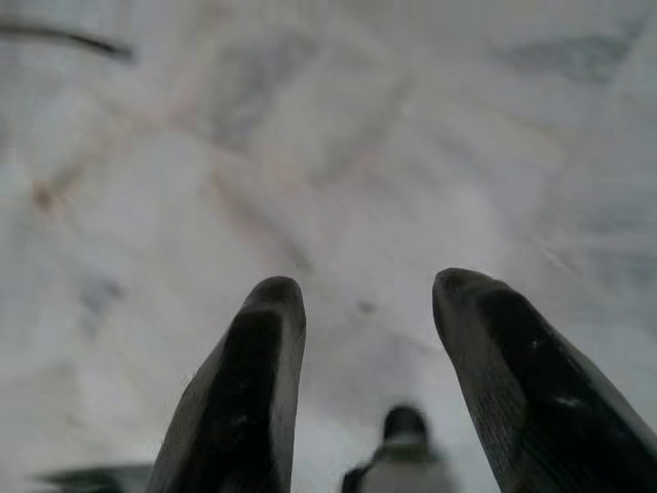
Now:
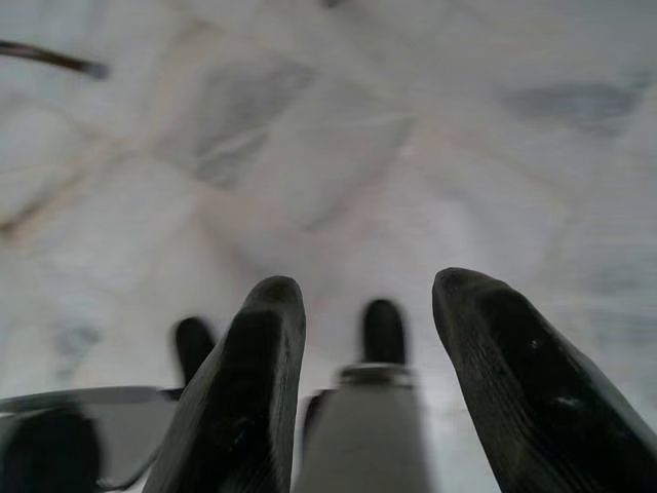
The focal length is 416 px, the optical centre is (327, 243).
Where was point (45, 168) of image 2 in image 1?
[76, 143]
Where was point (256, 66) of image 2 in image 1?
[266, 41]
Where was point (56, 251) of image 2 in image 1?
[85, 215]
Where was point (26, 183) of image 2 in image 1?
[59, 156]
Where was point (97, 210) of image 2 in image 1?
[121, 176]
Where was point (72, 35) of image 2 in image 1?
[102, 25]
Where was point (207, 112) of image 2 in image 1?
[222, 84]
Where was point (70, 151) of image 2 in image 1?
[98, 126]
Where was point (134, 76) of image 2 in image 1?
[157, 57]
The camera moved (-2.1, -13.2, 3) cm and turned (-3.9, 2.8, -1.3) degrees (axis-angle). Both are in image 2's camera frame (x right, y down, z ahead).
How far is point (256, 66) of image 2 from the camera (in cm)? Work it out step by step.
In image 1: (266, 41)
Lens distortion: small
With the camera's turn undone = (266, 41) rotated by (3.9, -2.8, 1.3) degrees = (248, 1)
Parallax in y = 1 - 66 = -65 px
Pixels from centre = 1 - 243 = -242 px
Depth = (focal length * move down - pixels from centre * move ahead) / parallax = (416 * (-13.2) - (-242) * 3) / (-65) = (-5491.2 - (-726)) / (-65) = -4765.2 / (-65) = 73.3 cm
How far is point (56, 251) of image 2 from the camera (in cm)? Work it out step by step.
In image 1: (85, 215)
Lens distortion: small
With the camera's turn undone = (85, 215) rotated by (3.9, -2.8, 1.3) degrees = (56, 179)
Parallax in y = 179 - 251 = -72 px
Pixels from centre = 179 - 243 = -64 px
Depth = (focal length * move down - pixels from centre * move ahead) / parallax = (416 * (-13.2) - (-64) * 3) / (-72) = (-5491.2 - (-192)) / (-72) = -5299.2 / (-72) = 73.6 cm
